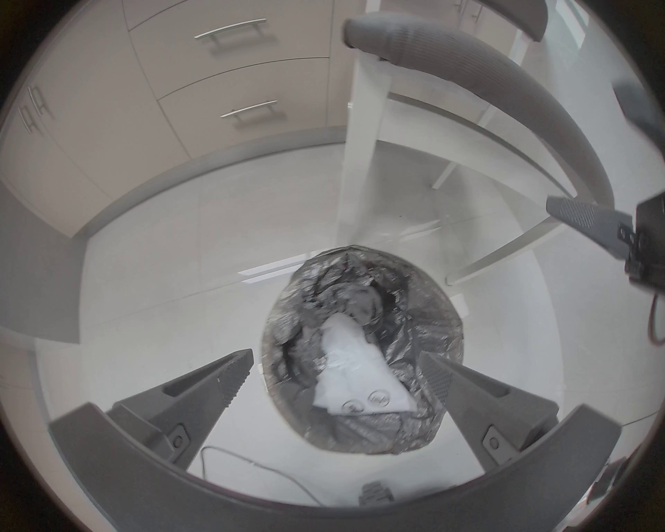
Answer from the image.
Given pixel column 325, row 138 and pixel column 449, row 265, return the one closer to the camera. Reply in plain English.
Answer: pixel column 449, row 265
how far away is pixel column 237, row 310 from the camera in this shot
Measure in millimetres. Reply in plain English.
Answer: I'd estimate 410 mm.
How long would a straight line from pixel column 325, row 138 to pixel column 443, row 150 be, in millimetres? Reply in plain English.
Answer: Best guess: 612 mm.
